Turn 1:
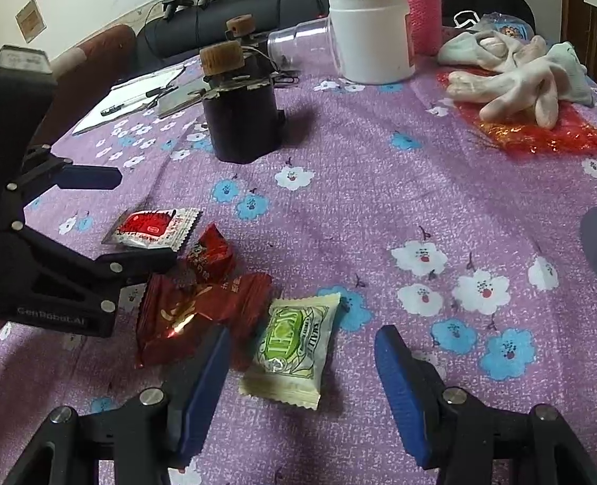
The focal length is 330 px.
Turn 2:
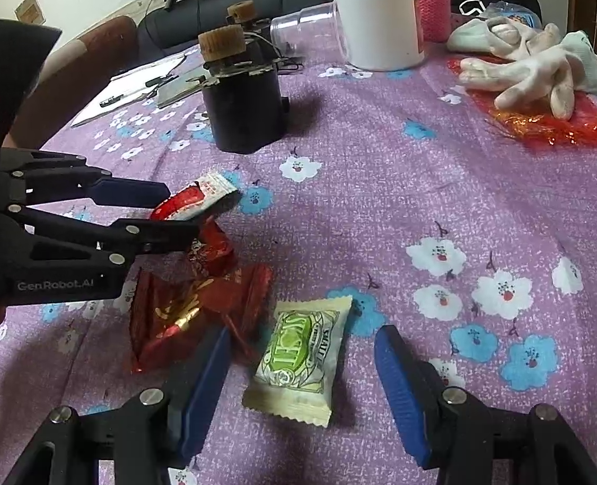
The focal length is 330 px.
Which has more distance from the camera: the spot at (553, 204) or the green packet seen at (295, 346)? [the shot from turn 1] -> The spot at (553, 204).
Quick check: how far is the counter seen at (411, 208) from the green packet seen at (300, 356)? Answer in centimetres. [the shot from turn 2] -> 10.1 centimeters.
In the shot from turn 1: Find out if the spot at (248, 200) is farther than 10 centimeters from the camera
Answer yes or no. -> Yes.
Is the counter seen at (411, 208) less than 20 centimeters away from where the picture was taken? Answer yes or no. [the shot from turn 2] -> Yes.
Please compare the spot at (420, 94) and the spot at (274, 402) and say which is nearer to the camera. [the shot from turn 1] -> The spot at (274, 402).
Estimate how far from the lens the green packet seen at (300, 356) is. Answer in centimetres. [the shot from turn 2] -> 11.0 centimeters.
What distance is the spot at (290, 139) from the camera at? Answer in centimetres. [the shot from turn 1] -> 25.3 centimeters.
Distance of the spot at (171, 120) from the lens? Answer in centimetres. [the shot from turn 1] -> 36.8 centimeters.
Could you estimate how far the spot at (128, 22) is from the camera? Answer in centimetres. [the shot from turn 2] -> 135.7 centimeters.
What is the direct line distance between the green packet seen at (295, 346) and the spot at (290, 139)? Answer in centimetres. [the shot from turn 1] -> 18.0 centimeters.
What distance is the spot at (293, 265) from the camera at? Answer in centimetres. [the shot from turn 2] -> 16.0 centimeters.
